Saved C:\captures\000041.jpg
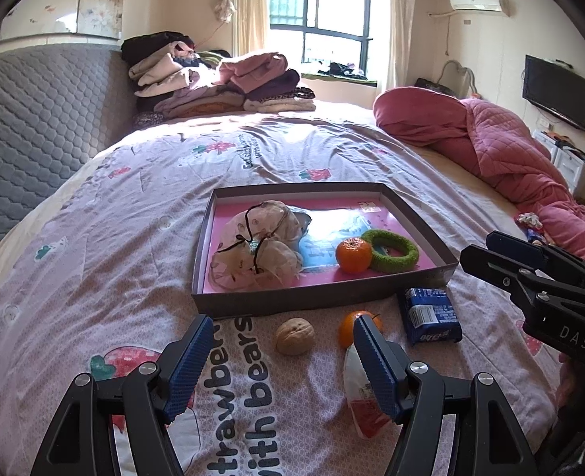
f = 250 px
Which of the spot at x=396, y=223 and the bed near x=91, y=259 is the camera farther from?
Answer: the spot at x=396, y=223
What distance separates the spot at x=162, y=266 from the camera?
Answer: 269 mm
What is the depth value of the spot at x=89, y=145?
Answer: 663 mm
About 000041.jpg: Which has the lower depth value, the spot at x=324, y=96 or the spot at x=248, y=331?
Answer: the spot at x=248, y=331
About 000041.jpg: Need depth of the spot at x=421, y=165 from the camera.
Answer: 572 mm
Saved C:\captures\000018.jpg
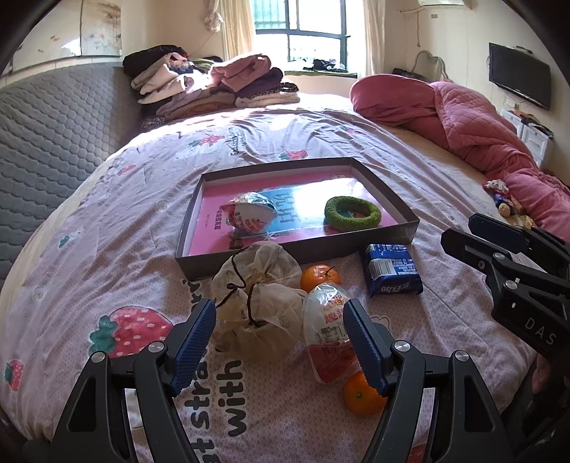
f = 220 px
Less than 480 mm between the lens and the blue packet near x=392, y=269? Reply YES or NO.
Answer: YES
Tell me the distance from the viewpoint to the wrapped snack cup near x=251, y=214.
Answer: 249 mm
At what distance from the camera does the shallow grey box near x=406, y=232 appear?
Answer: 249 mm
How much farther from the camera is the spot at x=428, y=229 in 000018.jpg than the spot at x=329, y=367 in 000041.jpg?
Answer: 95 mm
